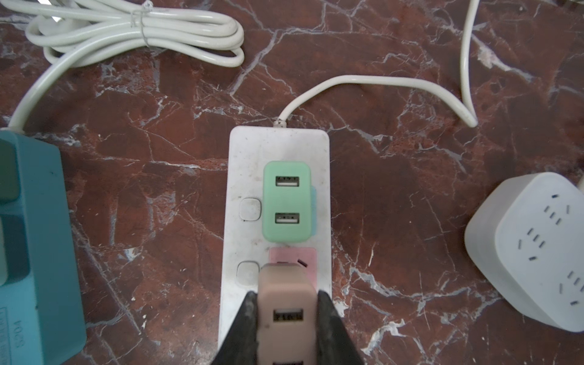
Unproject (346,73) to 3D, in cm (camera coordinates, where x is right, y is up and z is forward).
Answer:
(6.4, 10.4, 20.8)

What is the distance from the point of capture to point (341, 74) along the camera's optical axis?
208 millimetres

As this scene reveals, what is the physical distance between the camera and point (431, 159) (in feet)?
0.658

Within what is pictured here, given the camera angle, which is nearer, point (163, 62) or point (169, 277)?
point (169, 277)

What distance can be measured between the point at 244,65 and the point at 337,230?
0.563ft

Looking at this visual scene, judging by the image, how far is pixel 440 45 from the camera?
22.2 centimetres

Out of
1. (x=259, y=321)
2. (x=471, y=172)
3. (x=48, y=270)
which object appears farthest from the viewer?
(x=471, y=172)

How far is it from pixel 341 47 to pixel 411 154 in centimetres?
12.5

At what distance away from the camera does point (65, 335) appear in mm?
142

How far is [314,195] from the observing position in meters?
0.155

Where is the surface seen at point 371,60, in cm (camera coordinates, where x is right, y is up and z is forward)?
(9.1, 11.9, 21.3)

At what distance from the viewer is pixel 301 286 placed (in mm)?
82

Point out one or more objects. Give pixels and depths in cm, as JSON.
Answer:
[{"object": "pink USB charger", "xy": [283, 283], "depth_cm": 8.3}]

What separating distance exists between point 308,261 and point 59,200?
0.201 m

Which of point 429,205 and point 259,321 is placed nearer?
point 259,321

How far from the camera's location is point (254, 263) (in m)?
0.145

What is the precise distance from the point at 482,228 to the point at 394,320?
0.104 meters

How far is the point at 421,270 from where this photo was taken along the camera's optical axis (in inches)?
7.20
